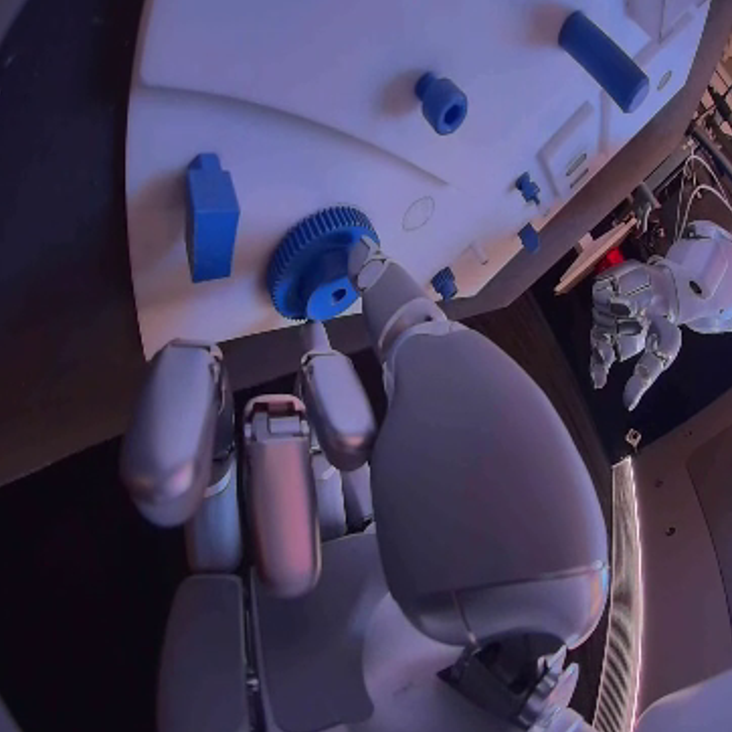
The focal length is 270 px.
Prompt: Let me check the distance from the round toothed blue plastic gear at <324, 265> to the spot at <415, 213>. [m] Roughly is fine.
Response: 0.07 metres.

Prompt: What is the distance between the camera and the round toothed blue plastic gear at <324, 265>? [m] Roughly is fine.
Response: 0.12 metres.

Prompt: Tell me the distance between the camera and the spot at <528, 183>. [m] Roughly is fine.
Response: 0.17 metres.

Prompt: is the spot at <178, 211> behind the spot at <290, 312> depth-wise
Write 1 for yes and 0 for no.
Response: 0

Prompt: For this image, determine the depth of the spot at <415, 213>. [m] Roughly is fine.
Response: 0.15 metres.

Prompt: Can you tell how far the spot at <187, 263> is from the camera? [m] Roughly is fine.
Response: 0.09 metres.

